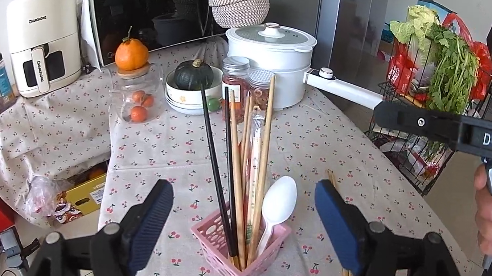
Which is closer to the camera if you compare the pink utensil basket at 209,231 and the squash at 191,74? the pink utensil basket
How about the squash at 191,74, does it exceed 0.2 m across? no
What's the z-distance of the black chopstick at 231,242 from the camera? 0.225 m
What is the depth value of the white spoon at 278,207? 0.210 m
